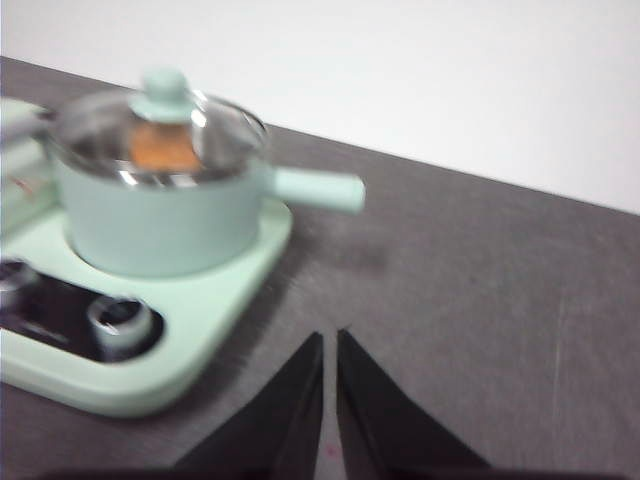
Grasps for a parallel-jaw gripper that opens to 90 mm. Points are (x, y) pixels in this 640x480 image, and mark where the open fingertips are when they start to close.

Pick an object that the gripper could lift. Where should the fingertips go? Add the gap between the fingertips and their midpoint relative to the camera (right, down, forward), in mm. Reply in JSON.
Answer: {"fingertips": [[70, 337], [169, 320]], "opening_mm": 57, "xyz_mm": [-130, 57, 286]}

